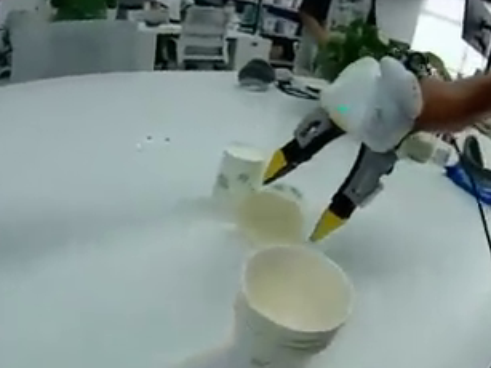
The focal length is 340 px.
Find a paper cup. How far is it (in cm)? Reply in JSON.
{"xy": [242, 168], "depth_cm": 40.1}
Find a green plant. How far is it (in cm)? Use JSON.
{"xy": [359, 40], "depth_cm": 71.0}
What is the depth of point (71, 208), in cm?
40.9
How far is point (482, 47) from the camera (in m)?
1.55
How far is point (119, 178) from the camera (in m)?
0.48
